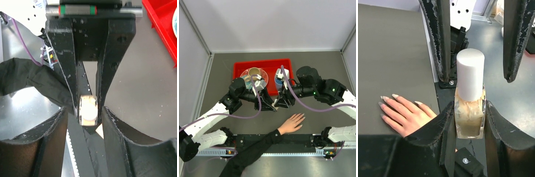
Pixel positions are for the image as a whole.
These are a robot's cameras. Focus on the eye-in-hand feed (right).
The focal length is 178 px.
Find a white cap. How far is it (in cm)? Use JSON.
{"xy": [470, 73], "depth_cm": 9.5}
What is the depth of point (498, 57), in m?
0.66
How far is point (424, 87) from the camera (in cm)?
48.0
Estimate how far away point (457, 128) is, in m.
0.12
